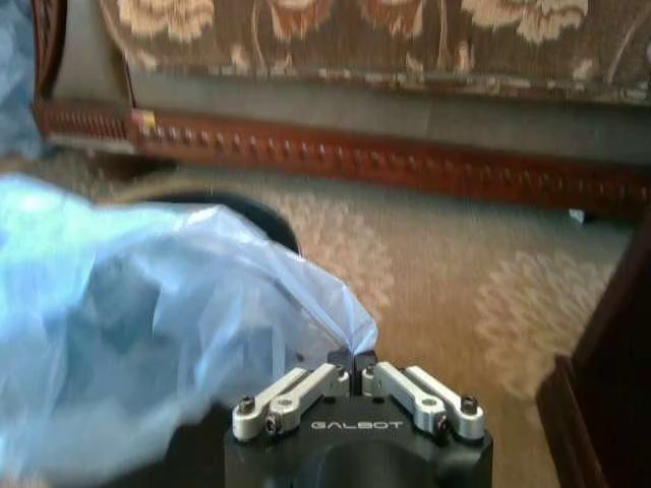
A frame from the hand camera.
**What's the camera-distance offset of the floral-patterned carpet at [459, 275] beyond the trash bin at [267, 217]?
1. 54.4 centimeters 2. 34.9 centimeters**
2

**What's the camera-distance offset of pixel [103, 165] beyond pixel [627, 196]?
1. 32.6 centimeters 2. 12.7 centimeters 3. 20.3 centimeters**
3

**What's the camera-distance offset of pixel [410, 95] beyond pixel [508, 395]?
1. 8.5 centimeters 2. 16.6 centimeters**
2

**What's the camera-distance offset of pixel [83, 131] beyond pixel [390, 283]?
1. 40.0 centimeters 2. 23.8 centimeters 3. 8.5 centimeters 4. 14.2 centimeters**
4

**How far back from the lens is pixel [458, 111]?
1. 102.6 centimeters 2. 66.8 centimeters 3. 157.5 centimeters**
2

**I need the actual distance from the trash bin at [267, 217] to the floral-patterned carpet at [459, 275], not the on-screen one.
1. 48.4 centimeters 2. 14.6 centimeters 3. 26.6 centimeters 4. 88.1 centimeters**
1

